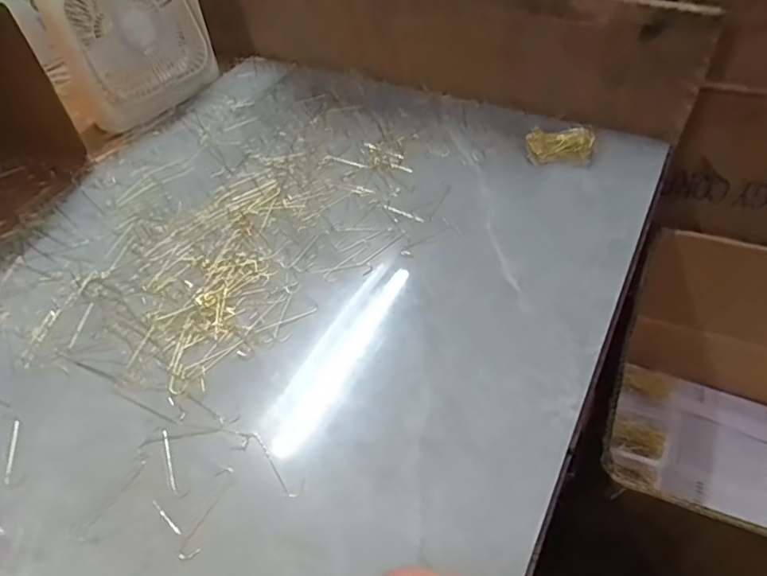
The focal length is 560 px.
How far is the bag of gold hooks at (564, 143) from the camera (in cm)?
61.4
